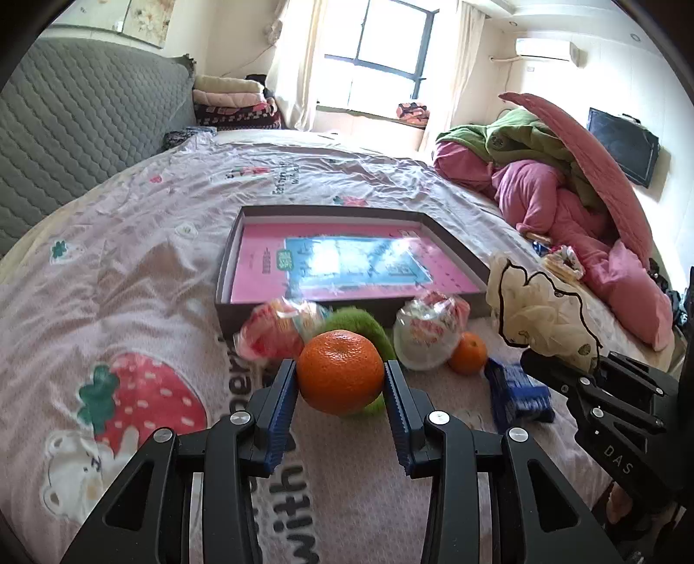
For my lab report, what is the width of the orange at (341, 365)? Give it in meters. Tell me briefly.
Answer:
Looks like 0.037 m.
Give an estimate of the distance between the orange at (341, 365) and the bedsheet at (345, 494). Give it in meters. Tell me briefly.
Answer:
Looks like 0.092 m.
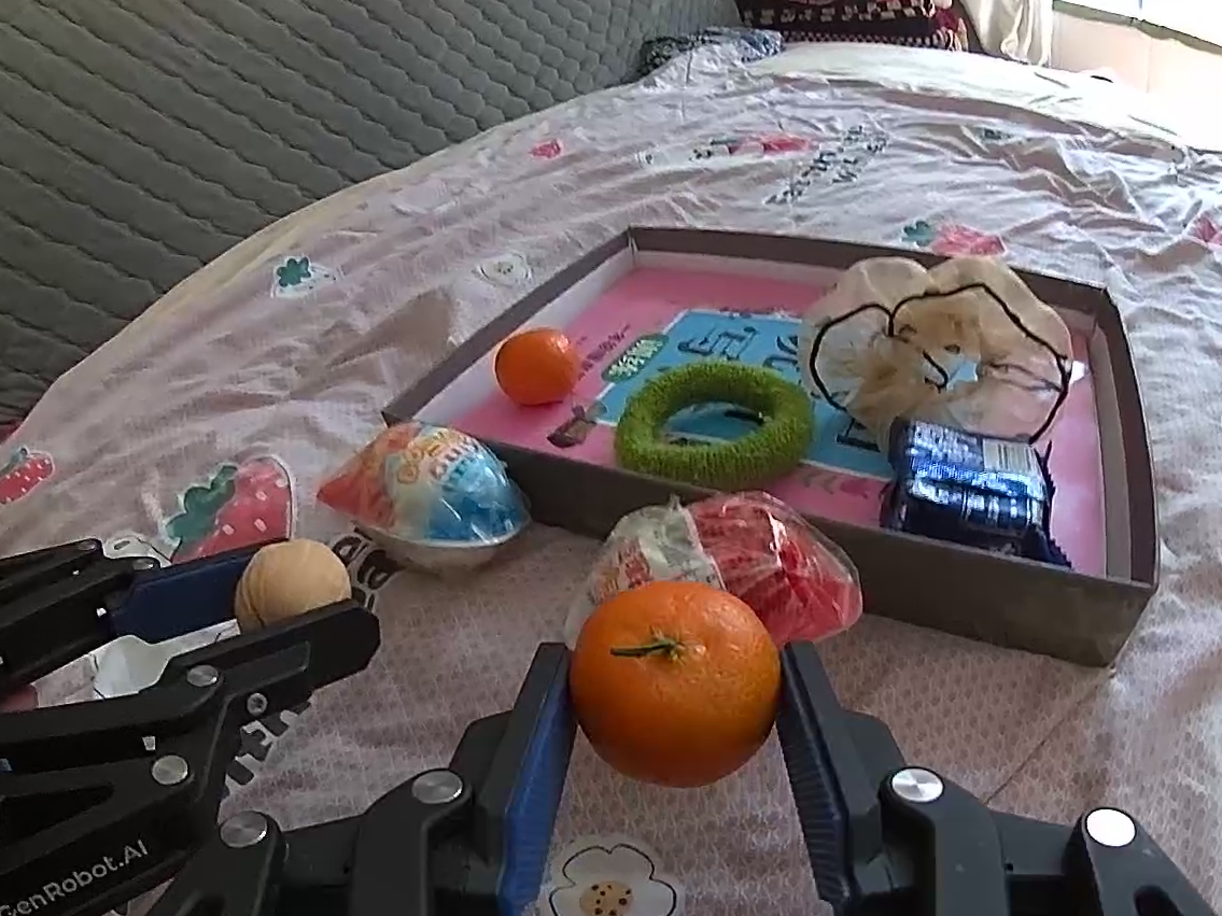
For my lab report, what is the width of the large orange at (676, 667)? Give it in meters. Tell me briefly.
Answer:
Looks like 0.035 m.
